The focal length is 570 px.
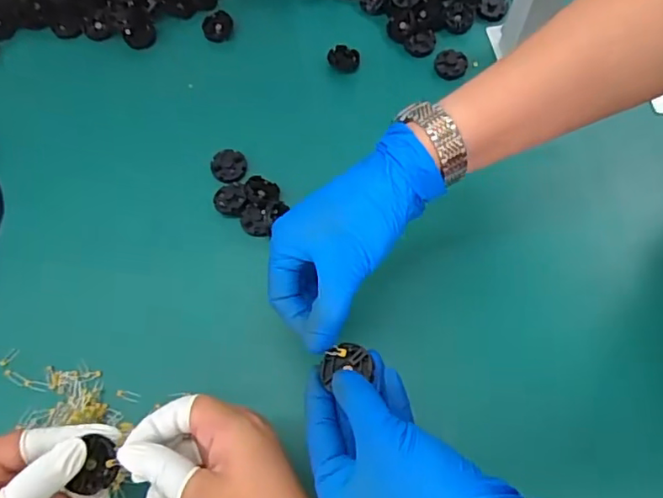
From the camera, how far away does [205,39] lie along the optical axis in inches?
22.99

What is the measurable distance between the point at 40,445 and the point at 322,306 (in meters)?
0.178

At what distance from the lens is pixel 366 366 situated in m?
0.338

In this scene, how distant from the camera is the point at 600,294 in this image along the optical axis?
0.508 metres

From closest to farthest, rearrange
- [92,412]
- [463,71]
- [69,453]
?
[69,453]
[92,412]
[463,71]

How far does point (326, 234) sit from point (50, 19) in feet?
1.439

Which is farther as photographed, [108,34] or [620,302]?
[108,34]

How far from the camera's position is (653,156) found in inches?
20.93

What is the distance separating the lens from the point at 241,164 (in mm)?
518

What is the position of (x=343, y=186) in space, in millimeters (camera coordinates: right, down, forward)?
(7, -38, 344)

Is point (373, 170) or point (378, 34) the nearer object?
point (373, 170)

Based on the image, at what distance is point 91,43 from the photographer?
0.590 metres

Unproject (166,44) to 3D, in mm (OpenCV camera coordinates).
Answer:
(-171, -211, 589)

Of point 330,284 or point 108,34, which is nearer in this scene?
point 330,284

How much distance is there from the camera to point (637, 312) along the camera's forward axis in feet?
1.646

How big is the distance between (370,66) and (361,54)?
1.5 centimetres

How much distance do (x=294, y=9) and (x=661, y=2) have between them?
0.386 m

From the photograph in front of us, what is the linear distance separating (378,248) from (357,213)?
0.024m

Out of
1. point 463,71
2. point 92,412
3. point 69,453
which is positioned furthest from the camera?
point 463,71

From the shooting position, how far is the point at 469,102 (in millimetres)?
330

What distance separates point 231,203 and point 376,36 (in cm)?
23.8

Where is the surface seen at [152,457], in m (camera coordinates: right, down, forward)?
(-0.100, 0.116, 0.319)

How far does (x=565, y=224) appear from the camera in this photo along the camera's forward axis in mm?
523
